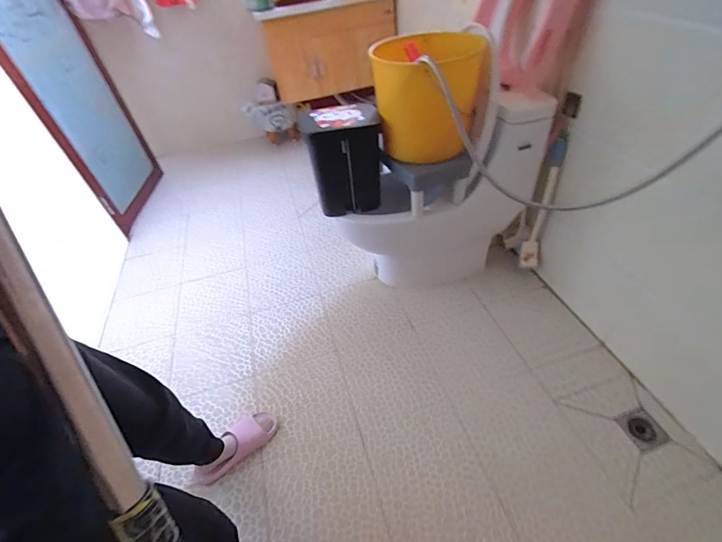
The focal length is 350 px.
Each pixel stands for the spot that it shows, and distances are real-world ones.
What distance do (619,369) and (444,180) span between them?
0.861 m

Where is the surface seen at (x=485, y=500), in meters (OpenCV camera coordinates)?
(0.335, 0.617, 0.932)

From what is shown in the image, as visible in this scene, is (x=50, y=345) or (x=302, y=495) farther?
(x=302, y=495)

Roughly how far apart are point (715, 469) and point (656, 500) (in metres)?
0.211

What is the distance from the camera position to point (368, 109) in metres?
1.080

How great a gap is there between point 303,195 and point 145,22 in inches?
51.89

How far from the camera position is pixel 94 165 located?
1.945 meters

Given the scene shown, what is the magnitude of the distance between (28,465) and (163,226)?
192.8 cm

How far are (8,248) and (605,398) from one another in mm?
1395

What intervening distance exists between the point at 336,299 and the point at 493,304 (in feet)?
2.103

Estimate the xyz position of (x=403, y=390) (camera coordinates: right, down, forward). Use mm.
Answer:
(146, 403, 1181)

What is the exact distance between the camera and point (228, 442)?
1.044 m

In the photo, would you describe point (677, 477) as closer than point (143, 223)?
Yes

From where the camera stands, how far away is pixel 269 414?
115.7 cm

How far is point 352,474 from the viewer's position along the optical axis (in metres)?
1.014

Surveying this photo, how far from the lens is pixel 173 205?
2.256m

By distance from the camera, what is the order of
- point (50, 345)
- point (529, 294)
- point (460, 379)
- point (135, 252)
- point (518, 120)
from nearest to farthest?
1. point (50, 345)
2. point (518, 120)
3. point (460, 379)
4. point (529, 294)
5. point (135, 252)

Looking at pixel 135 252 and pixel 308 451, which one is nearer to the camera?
pixel 308 451

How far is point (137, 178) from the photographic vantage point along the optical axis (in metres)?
2.121

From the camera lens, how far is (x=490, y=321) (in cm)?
134.7

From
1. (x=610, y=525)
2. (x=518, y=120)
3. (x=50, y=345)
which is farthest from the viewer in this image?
(x=518, y=120)

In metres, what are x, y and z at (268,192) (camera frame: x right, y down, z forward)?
(-0.581, -0.491, 2.242)

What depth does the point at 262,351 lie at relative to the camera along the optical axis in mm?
1352
